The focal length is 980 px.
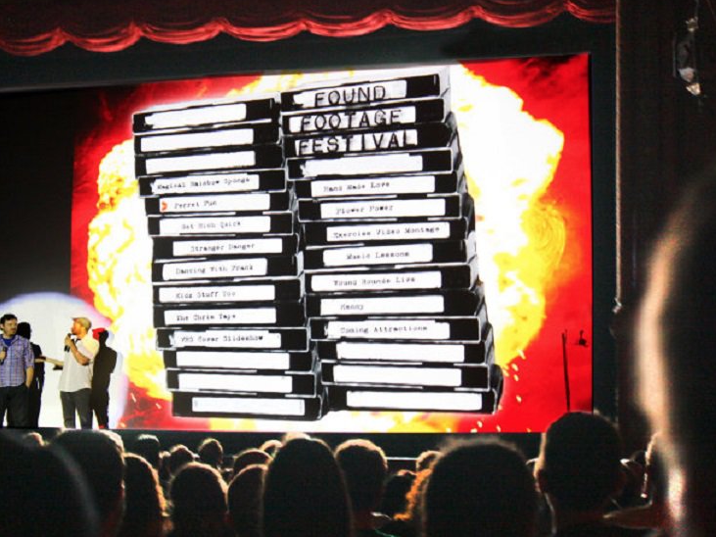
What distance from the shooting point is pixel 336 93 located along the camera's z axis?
6.18 m

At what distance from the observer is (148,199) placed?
6453 mm

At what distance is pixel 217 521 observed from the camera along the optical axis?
215cm

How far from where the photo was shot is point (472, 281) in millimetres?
5876

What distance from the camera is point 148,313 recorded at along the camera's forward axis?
21.1 ft

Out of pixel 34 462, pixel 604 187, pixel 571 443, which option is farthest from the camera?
pixel 604 187

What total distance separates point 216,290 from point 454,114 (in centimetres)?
188

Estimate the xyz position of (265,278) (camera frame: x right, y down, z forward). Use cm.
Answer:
(-58, 6, 619)

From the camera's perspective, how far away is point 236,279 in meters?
6.25

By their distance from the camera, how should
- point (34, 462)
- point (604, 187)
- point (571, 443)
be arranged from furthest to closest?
point (604, 187) > point (571, 443) > point (34, 462)

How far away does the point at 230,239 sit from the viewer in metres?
6.29

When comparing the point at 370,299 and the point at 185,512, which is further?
the point at 370,299

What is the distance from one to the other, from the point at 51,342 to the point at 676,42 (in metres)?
4.27

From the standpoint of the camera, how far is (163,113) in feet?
21.3

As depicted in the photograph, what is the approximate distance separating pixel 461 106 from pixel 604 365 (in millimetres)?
1803

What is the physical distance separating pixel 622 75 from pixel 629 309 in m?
1.38

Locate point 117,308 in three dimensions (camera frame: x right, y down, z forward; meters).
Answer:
(-1.59, 0.26, 6.46)

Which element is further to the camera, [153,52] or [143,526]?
[153,52]

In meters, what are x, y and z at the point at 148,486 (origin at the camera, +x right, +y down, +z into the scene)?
(-0.44, 0.46, 2.06)

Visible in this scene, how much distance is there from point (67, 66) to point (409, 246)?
9.08ft

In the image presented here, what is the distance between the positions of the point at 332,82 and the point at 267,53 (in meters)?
0.54

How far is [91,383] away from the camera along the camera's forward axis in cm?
638

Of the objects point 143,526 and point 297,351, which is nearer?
point 143,526
